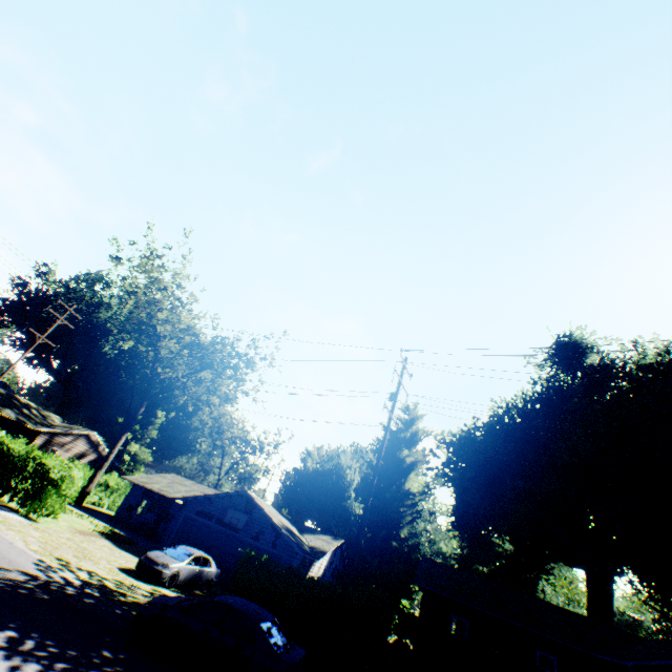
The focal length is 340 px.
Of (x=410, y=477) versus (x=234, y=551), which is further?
(x=410, y=477)

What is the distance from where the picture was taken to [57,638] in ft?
25.0

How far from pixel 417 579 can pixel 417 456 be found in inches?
801

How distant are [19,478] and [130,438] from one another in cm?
4494

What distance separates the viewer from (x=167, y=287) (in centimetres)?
3706

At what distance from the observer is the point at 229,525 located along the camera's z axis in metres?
24.5

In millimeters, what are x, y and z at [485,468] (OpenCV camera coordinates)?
(14069, 12489, 31594)

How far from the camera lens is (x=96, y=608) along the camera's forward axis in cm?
1012

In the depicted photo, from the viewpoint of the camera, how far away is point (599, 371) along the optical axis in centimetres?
2923

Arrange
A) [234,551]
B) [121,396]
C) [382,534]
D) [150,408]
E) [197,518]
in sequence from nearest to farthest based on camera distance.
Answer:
[234,551] < [197,518] < [382,534] < [121,396] < [150,408]

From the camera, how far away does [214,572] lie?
18.6 metres

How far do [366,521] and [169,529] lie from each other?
21496mm

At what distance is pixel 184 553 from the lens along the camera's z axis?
17344 millimetres

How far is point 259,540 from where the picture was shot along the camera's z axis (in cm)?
2353

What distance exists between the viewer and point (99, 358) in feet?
182

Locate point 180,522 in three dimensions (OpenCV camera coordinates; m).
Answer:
(-11.80, 14.11, 25.44)

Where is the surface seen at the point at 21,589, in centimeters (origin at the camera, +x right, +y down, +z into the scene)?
(-870, 702, 930)

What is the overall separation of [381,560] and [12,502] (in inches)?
1228

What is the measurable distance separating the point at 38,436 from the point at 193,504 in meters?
23.7

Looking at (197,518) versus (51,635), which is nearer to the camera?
(51,635)

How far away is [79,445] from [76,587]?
3728 centimetres

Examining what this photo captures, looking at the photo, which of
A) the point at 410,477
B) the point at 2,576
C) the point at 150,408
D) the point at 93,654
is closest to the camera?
the point at 93,654

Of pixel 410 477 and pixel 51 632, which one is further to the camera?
pixel 410 477
